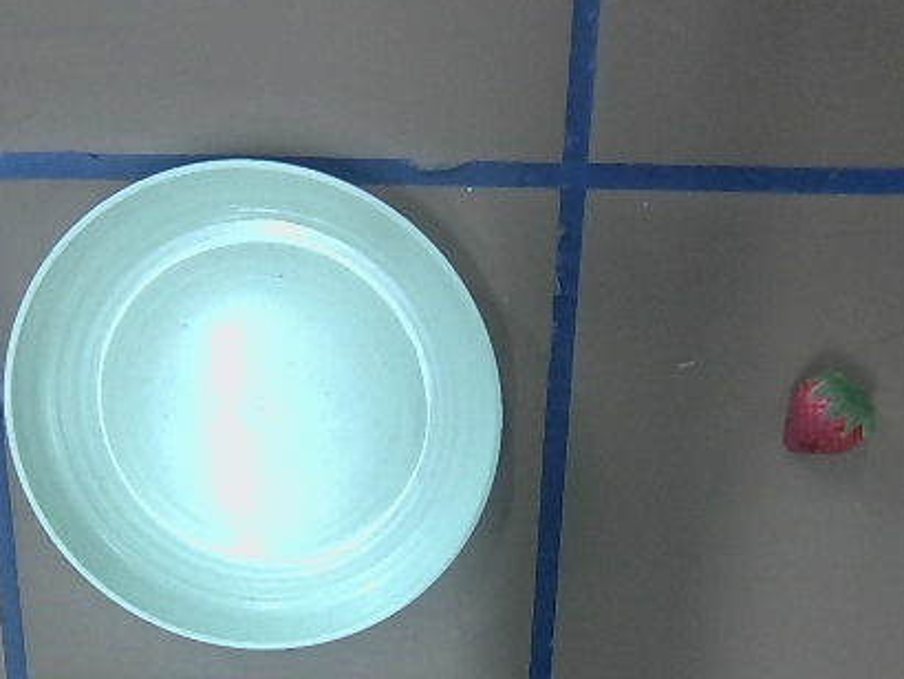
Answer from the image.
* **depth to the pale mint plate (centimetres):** 42.2
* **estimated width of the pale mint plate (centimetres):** 19.6
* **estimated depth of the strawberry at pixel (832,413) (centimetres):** 39.5
